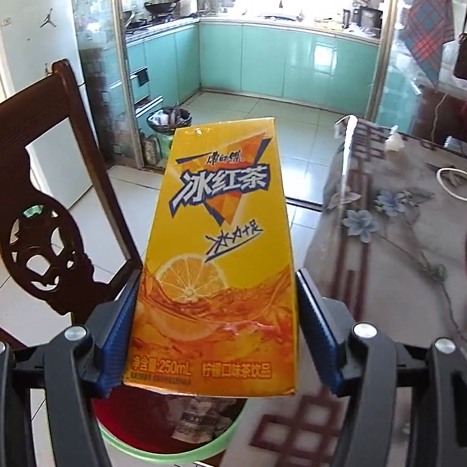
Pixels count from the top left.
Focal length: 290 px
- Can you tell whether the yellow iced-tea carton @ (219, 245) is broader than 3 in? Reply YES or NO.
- NO.
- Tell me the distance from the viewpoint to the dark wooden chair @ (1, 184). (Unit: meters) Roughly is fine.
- 0.34 m.
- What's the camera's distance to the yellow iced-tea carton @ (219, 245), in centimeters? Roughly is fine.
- 10 cm.
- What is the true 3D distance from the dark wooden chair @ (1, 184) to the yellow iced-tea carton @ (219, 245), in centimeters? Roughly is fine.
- 40 cm.
